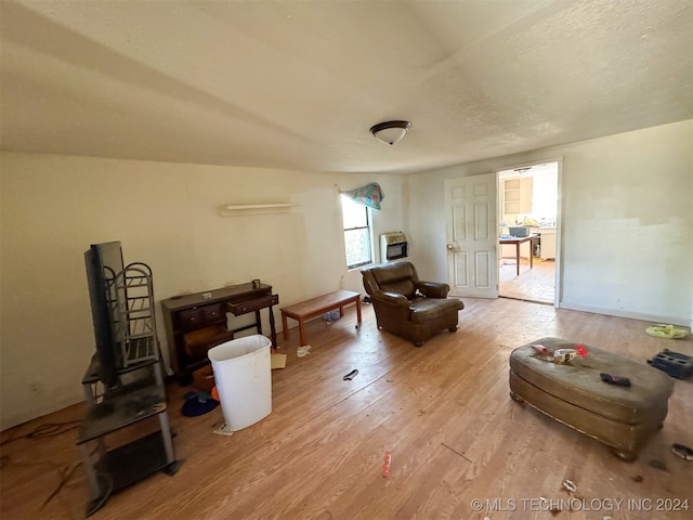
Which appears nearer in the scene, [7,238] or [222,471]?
[222,471]

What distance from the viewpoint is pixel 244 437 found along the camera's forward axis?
2.09m

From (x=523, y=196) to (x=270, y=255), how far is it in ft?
23.7

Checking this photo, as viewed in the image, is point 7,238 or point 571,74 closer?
point 571,74

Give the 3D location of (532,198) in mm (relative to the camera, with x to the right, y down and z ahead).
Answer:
(5113, -1684, 7805)

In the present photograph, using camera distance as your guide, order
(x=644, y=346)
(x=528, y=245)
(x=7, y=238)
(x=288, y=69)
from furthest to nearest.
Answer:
(x=528, y=245)
(x=644, y=346)
(x=7, y=238)
(x=288, y=69)

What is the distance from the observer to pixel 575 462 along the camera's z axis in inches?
66.8

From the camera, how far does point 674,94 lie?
221 centimetres

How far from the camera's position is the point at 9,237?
7.56 feet

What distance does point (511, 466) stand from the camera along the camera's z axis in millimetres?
1695

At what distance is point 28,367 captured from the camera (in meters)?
2.43

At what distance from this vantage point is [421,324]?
3.22m

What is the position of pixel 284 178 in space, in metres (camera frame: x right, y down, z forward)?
(-0.88, -1.16, 4.03)

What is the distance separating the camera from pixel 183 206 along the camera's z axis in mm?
3182

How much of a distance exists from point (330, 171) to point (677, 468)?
14.5 ft

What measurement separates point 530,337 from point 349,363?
2.13 metres

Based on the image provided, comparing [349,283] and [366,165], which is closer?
[366,165]

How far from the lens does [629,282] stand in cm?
358

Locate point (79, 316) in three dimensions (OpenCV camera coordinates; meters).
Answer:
(-2.47, 0.53, 2.62)

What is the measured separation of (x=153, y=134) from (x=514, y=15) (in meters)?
2.42

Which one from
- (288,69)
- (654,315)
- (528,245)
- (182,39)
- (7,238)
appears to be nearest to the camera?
(182,39)

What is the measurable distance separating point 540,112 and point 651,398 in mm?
2166

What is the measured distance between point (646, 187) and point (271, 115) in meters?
4.28
